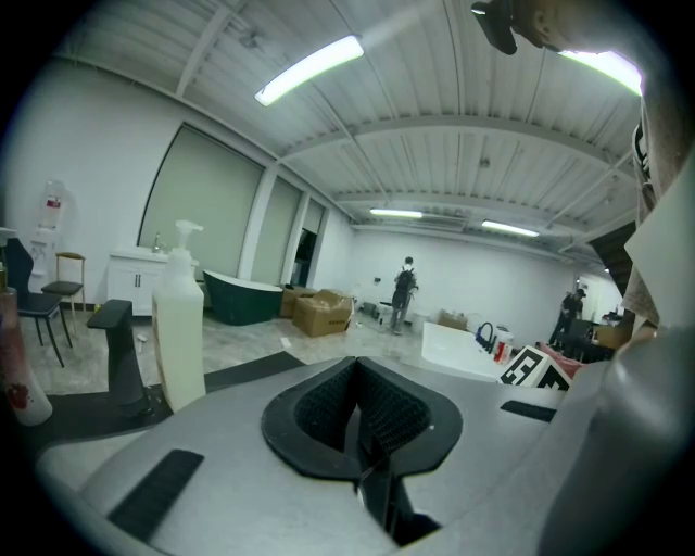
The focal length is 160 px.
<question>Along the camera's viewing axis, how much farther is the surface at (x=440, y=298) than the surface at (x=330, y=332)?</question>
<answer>1.40 m</answer>
